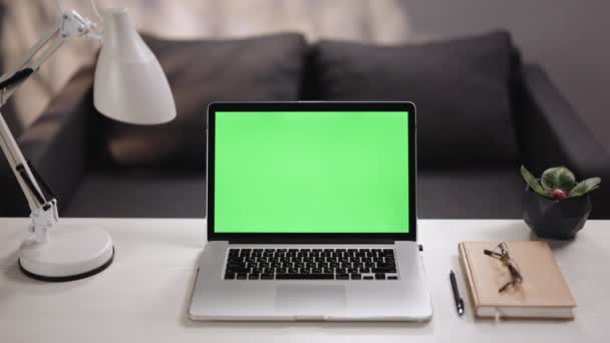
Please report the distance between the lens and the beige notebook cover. Approx. 160 cm
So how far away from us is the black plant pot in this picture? Approx. 173 cm
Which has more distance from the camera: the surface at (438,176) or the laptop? The surface at (438,176)
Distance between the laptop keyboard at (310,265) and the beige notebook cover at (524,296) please Approx. 34 cm
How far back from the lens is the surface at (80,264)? Approx. 167 cm
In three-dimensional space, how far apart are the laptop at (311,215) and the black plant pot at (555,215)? Approx. 41 cm
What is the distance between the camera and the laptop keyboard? Approx. 168 cm
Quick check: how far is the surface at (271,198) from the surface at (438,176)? Approx. 74 cm
